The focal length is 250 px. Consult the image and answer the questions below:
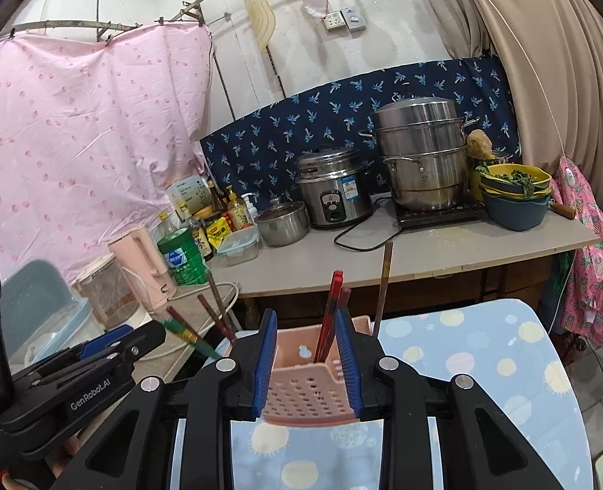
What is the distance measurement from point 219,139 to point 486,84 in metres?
1.220

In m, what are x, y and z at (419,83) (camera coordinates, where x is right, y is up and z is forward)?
(0.462, 0.651, 0.783)

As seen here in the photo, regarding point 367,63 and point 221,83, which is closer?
point 367,63

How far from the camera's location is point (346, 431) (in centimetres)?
28.0

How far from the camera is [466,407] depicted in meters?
0.049

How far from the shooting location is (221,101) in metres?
1.125

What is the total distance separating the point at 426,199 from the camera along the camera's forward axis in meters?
0.660

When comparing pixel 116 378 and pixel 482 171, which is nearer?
pixel 116 378

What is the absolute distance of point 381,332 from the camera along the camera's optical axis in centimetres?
44.0

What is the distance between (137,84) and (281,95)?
2.214 ft

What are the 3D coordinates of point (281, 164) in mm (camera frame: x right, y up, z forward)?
(-94, 368, 1123)

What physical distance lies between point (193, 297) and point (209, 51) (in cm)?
121.4

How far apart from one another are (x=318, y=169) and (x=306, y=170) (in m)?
0.047

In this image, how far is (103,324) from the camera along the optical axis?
0.501m

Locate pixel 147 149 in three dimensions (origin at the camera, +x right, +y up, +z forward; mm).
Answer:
(-642, 401, 866)

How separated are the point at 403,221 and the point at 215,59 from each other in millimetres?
1225

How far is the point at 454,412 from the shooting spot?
5.1 centimetres

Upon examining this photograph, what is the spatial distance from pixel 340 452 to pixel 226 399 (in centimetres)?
30.3

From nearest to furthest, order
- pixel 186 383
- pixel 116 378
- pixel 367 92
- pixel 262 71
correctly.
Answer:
pixel 186 383 → pixel 116 378 → pixel 367 92 → pixel 262 71

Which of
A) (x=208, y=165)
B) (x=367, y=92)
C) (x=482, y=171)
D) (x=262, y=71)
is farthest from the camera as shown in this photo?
(x=208, y=165)

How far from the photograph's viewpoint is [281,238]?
0.865m

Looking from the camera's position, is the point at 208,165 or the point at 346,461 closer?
the point at 346,461

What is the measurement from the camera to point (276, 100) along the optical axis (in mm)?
1069
